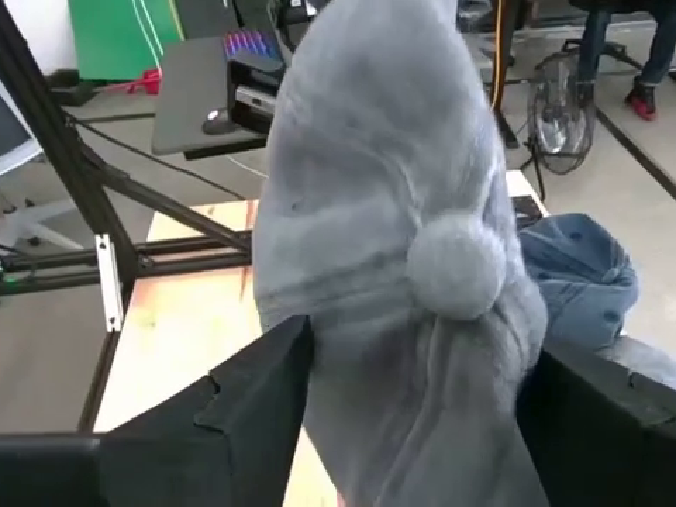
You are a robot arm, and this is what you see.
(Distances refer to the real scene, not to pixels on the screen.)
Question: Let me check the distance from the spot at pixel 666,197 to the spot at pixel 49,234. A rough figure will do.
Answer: 112 inches

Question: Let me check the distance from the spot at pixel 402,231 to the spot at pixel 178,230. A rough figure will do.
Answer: 34 inches

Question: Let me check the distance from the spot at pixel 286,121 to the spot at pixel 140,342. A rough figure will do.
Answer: 28 inches

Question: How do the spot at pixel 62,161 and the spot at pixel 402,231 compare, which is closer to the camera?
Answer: the spot at pixel 402,231

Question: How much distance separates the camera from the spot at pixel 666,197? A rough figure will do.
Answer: 81 inches

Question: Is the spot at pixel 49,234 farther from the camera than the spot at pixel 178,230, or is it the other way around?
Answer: the spot at pixel 49,234

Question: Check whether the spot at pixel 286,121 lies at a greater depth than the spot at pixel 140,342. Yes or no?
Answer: no

